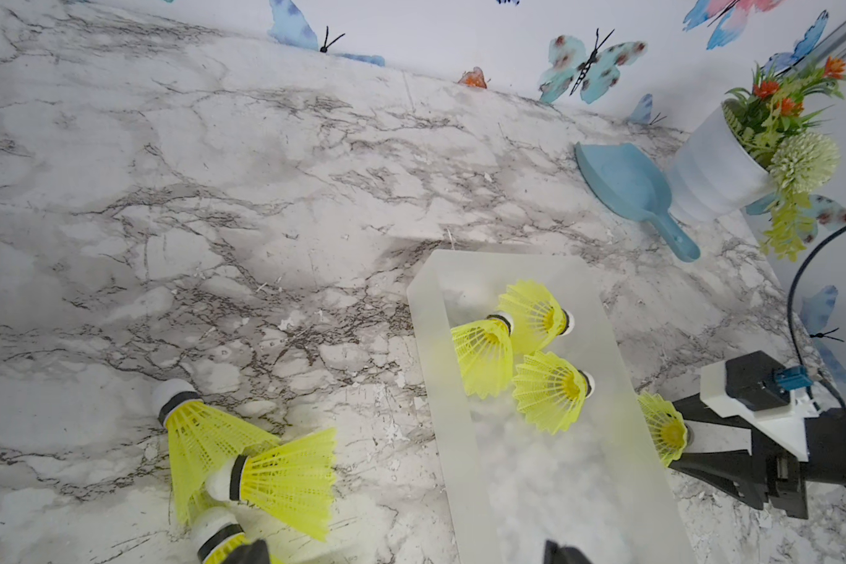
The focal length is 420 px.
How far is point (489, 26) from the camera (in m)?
0.481
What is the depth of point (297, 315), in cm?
33.0
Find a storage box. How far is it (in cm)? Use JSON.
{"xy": [576, 487], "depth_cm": 36.5}
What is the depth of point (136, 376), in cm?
27.2
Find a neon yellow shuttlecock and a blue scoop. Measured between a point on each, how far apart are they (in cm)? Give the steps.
Neon yellow shuttlecock: pixel (551, 387), depth ≈ 35.9 cm
Blue scoop: pixel (626, 181), depth ≈ 57.6 cm
Offset in the image plane ≈ 29.7 cm
Depth offset = 57.6 - 35.9 = 21.7 cm
Straight-line distance = √(offset in the image plane² + depth offset²) = √(29.7² + 21.7²) = 36.8 cm
